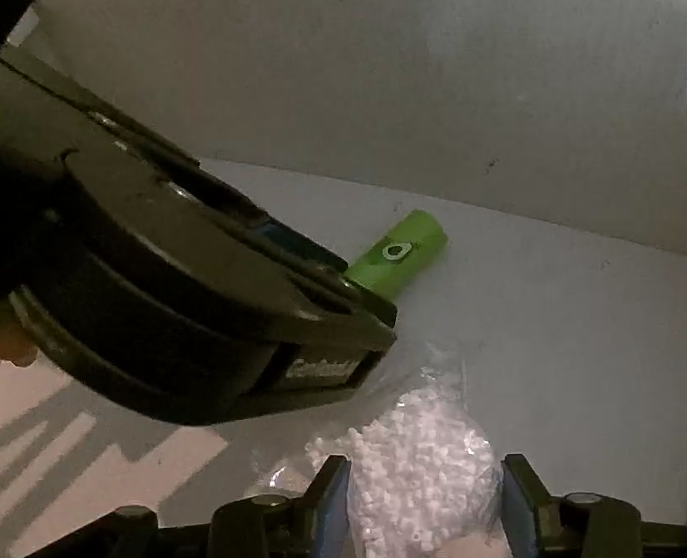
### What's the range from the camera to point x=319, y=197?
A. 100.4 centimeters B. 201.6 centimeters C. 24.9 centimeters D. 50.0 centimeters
C. 24.9 centimeters

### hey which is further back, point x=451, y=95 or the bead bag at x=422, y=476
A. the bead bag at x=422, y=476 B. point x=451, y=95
B. point x=451, y=95

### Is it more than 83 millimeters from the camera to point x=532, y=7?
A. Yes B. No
A. Yes

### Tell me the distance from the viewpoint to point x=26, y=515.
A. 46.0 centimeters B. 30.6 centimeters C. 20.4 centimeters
C. 20.4 centimeters

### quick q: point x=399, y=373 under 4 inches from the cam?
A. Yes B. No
B. No

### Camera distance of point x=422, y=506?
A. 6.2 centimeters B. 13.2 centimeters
B. 13.2 centimeters

